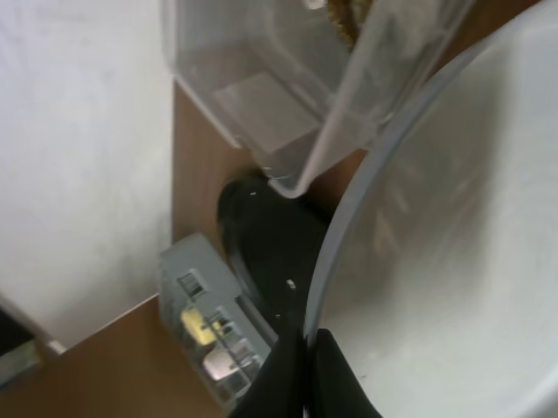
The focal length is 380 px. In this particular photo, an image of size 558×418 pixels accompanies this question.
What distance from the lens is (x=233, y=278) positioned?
786 millimetres

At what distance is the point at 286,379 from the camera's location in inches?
2.61

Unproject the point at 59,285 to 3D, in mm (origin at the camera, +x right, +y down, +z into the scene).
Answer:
(-479, 167, 860)

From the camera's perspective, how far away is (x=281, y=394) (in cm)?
6.2

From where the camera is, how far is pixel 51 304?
906 mm

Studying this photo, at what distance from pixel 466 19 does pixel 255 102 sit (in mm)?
177

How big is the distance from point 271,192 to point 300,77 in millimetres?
186

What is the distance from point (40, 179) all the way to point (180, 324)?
1.714 feet

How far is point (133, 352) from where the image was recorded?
1.21m

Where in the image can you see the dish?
(495, 232)

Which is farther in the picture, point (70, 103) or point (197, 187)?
point (197, 187)

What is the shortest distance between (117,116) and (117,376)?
898 millimetres

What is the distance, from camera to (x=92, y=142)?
592 millimetres

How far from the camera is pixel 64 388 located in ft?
3.70

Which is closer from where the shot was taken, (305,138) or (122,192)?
(305,138)

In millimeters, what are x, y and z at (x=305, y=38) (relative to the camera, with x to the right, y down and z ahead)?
(24, -154, 338)

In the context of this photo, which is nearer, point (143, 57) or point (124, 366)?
point (143, 57)

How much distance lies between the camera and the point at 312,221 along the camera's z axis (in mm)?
469
